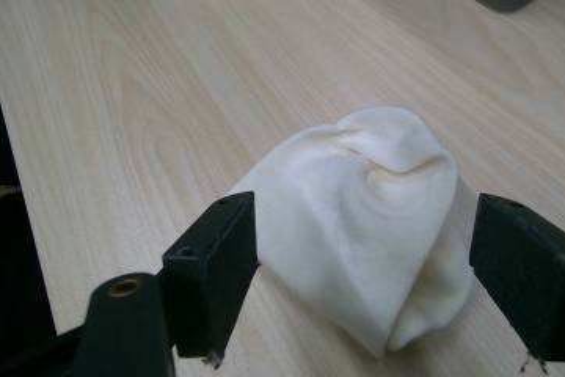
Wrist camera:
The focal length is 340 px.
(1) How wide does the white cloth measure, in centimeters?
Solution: 7.3
